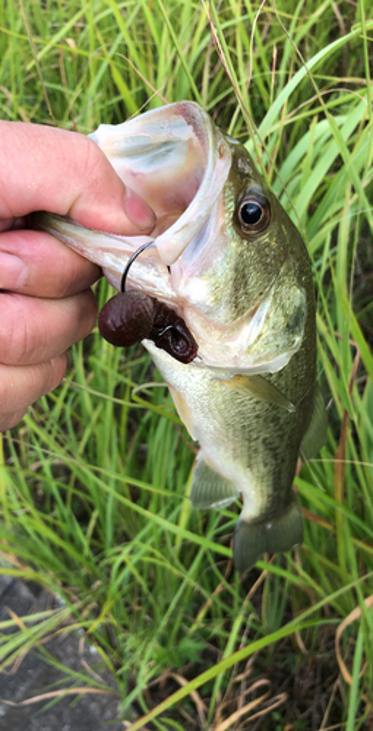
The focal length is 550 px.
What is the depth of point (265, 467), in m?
0.239
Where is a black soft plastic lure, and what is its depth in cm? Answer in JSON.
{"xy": [145, 322], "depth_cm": 15.3}
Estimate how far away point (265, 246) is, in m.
0.175
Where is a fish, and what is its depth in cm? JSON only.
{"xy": [218, 312], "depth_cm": 17.4}
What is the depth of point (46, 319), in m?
0.181
